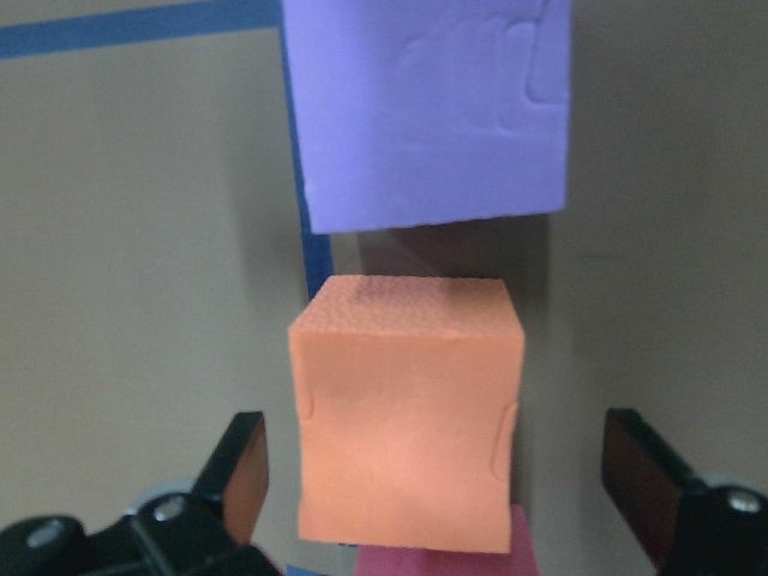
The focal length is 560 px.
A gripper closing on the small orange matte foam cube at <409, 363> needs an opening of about 52 mm.
